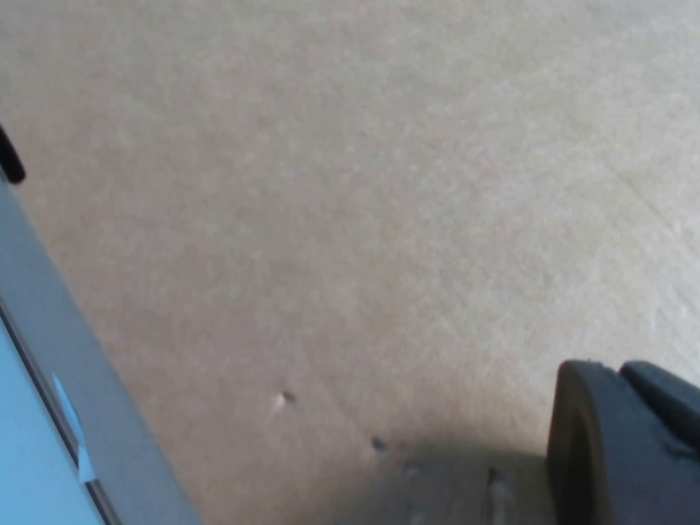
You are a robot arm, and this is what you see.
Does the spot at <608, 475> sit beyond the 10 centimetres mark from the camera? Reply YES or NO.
NO
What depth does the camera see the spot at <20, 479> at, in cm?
That's 34.7 centimetres.
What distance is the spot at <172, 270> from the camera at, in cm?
I'd say 13.2 centimetres.
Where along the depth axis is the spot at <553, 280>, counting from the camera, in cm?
Estimated at 14.4 centimetres.
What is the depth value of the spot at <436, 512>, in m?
Around 0.116 metres.
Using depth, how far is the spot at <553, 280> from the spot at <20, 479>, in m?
~0.308 metres
